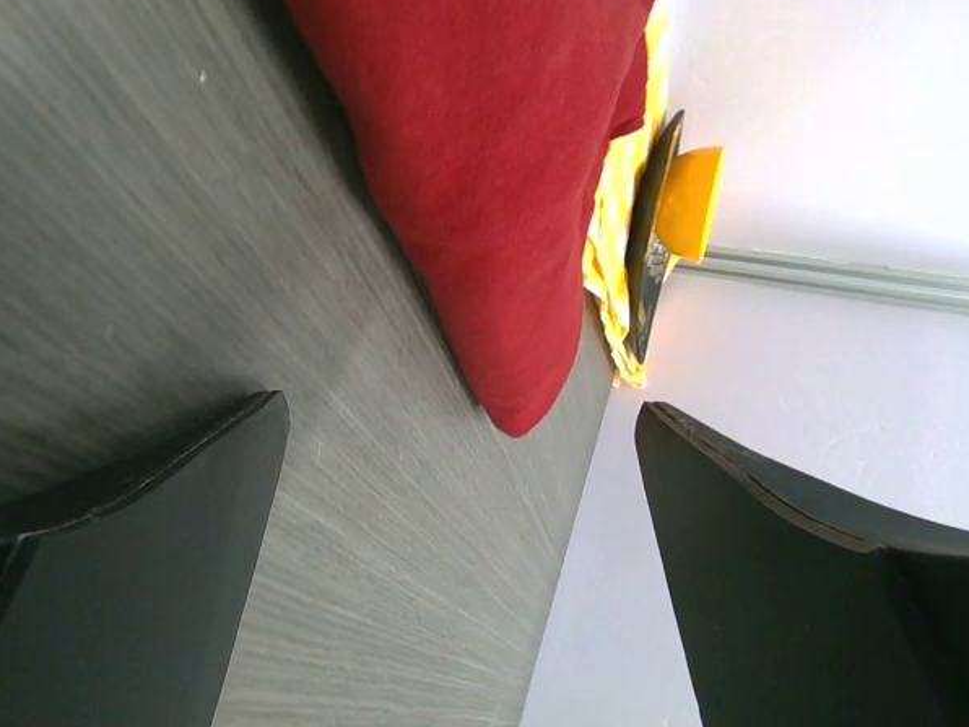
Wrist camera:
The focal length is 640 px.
how far is the red cloth at (485, 69) in front of gripper along the direction its pointing
It's 5.0 cm.
Within 4 cm, is the end effector aimed at the red cloth at (485, 69)?
nope
